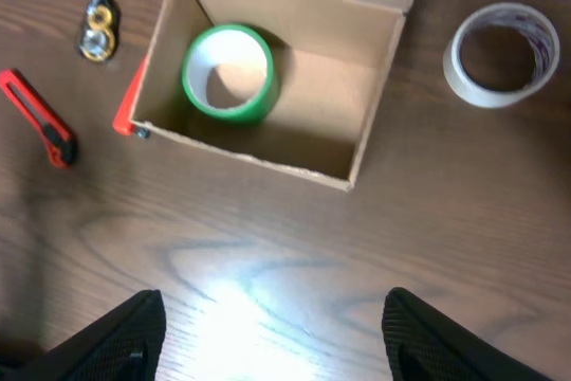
the green tape roll @ x=228, y=46 est. width: 8.9 cm.
closer to camera (the red box cutter @ x=55, y=132 vs the white roll @ x=511, y=15): The white roll.
the green tape roll @ x=228, y=46 depth estimate: 34.6 cm.
